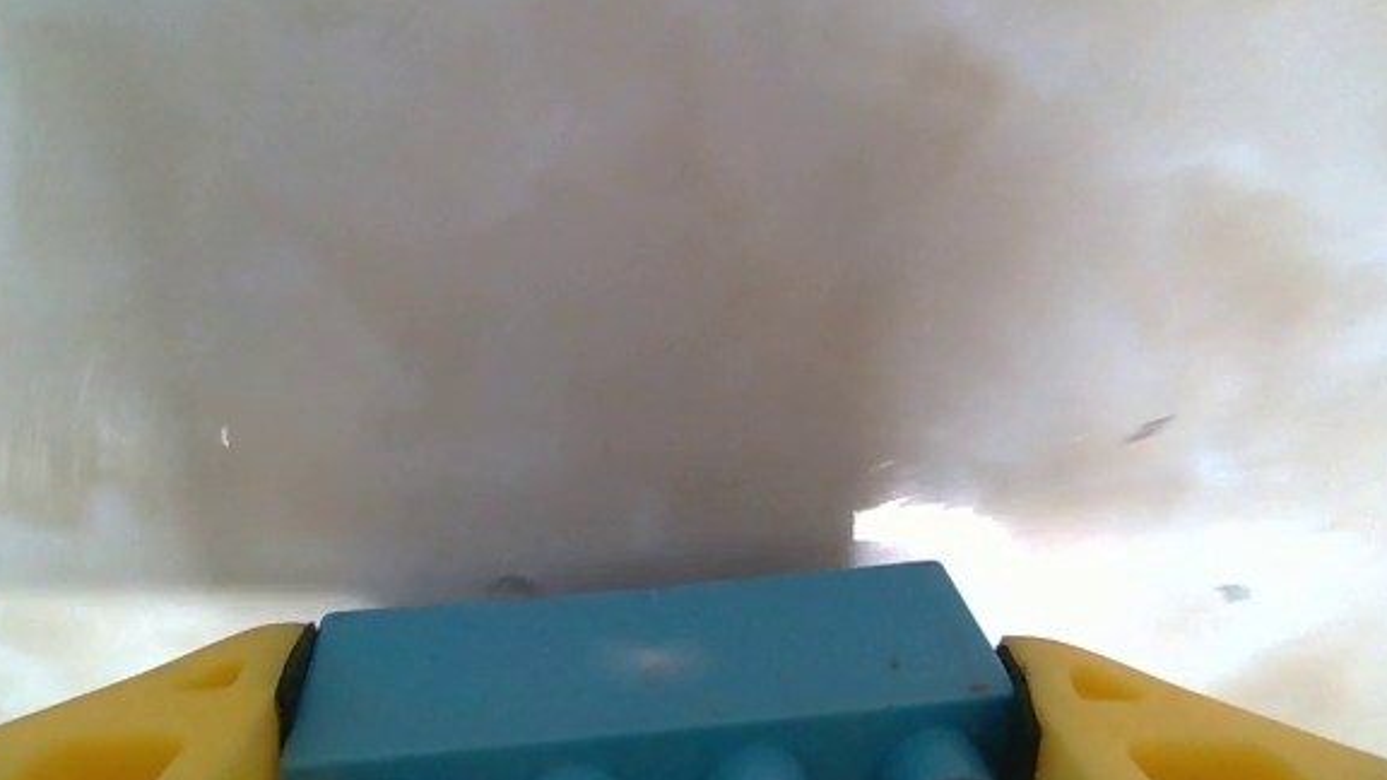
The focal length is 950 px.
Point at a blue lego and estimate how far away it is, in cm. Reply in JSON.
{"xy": [769, 745], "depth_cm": 8.0}
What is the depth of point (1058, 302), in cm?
10.5
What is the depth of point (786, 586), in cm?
9.3
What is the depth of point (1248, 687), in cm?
12.8
